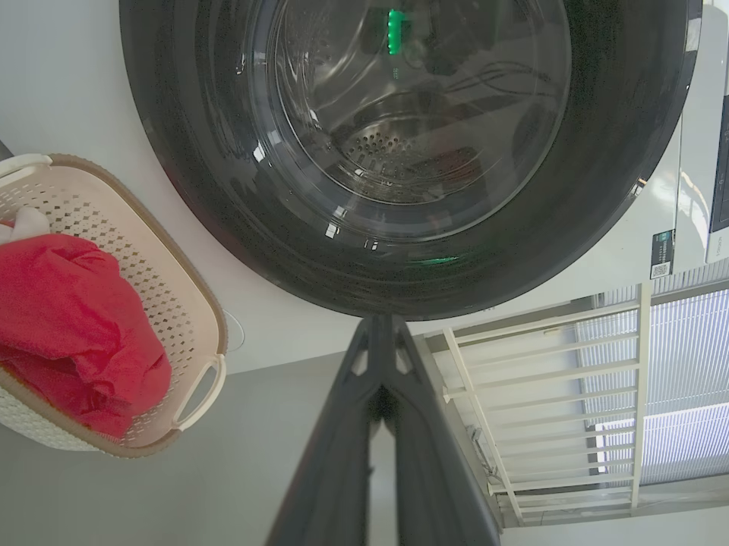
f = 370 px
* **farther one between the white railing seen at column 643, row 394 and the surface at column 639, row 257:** the white railing seen at column 643, row 394
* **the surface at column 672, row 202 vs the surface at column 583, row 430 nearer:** the surface at column 672, row 202
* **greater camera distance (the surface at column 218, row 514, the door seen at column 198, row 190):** the surface at column 218, row 514
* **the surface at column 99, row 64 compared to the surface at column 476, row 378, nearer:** the surface at column 99, row 64
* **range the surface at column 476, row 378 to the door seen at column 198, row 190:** 1.931 m
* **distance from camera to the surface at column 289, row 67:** 0.393 m
